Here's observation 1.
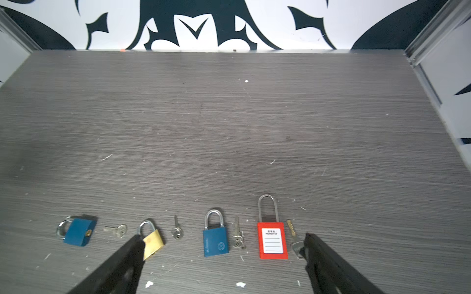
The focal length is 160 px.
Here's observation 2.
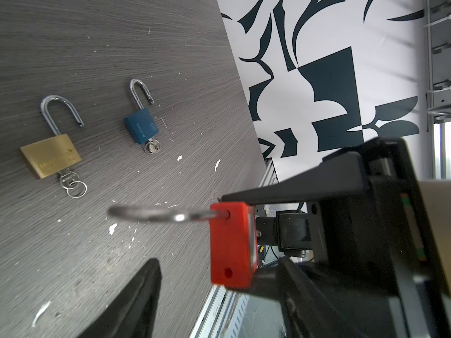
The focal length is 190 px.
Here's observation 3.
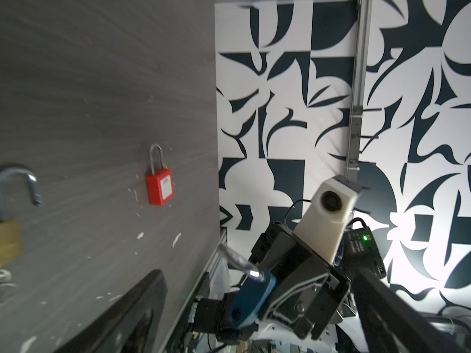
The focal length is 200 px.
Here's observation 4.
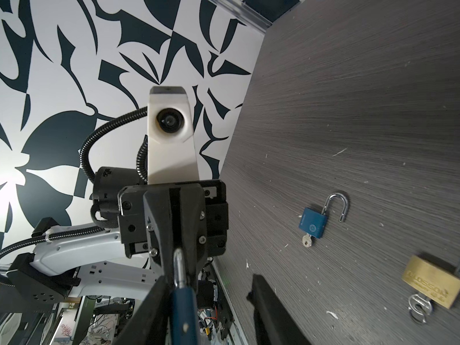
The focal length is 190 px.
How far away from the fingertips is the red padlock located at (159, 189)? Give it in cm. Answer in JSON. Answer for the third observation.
{"estimate_cm": 25.5}
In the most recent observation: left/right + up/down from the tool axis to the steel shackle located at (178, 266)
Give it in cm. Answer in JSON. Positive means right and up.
{"right_cm": -1.6, "up_cm": 0.2}
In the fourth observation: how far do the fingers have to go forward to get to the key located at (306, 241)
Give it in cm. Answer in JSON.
{"estimate_cm": 16.8}
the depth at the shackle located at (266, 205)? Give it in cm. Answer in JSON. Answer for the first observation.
{"estimate_cm": 28.2}
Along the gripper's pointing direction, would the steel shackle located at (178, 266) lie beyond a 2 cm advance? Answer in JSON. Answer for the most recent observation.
{"estimate": false}
